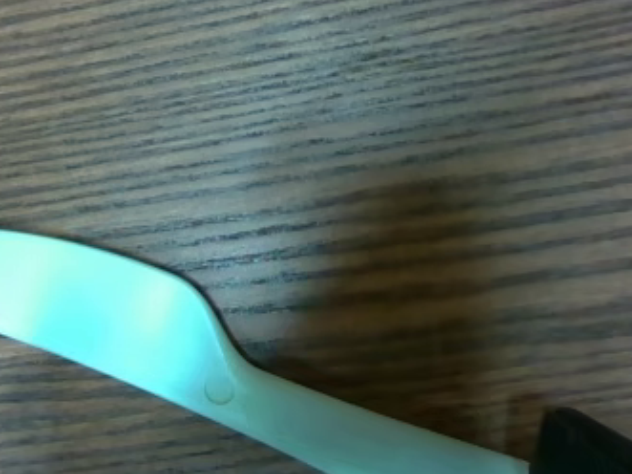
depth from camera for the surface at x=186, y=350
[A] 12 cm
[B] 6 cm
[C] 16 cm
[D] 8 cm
A
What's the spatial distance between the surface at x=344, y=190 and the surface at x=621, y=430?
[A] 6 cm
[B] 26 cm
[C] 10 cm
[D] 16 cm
A
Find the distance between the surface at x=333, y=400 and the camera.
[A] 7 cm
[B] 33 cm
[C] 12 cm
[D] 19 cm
C
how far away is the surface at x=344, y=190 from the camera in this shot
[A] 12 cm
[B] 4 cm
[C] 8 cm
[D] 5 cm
A
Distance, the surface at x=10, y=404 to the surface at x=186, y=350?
4 cm
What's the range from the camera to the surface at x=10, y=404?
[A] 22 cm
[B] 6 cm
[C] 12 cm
C
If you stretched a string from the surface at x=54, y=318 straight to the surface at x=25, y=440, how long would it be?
3 cm
